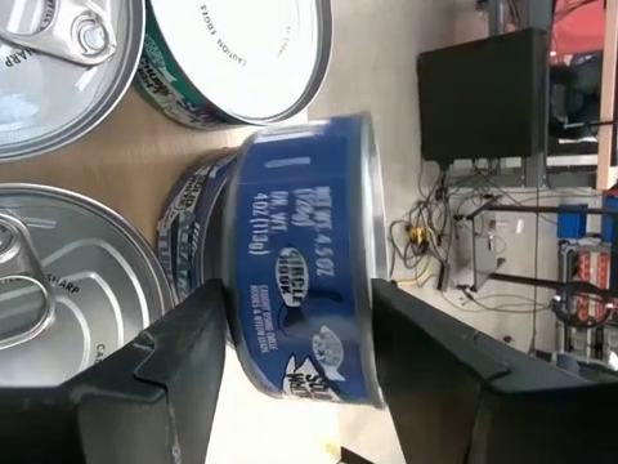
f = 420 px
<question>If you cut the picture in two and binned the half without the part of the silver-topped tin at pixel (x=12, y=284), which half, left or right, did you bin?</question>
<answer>Right.</answer>
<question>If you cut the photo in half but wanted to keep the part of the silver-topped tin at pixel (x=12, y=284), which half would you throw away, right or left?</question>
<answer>Right.</answer>
